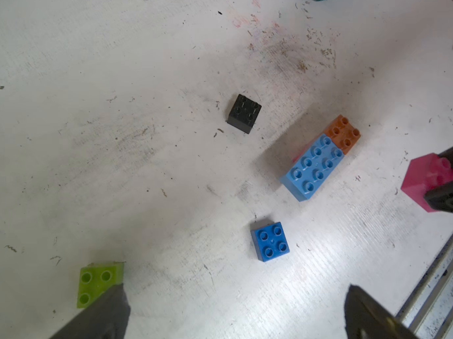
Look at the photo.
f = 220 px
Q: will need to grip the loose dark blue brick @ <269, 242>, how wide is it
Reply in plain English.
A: For the loose dark blue brick @ <269, 242>, the width is 3.4 centimetres.
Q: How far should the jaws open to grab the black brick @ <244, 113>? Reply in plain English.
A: From the image, the width of the black brick @ <244, 113> is estimated at 3.1 centimetres.
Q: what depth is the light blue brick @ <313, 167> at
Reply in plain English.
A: In this image, the depth of the light blue brick @ <313, 167> is roughly 21.7 centimetres.
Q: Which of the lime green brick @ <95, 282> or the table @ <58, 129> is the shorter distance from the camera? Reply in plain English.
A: Comparing the lime green brick @ <95, 282> and the table, the smaller distance from the camera belongs to the lime green brick.
